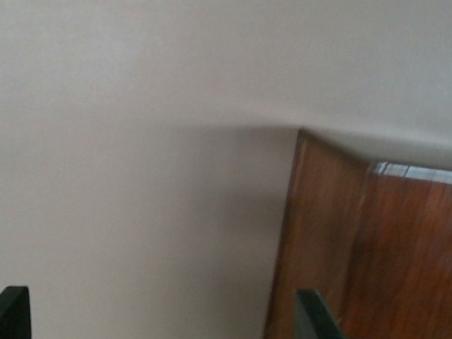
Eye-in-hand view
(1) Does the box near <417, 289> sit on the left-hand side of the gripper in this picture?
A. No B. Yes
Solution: A
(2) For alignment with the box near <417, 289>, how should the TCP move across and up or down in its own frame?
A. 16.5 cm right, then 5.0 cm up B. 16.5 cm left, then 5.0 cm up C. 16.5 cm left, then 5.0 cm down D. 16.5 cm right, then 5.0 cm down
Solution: D
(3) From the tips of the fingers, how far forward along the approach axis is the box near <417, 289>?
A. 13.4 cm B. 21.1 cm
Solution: A
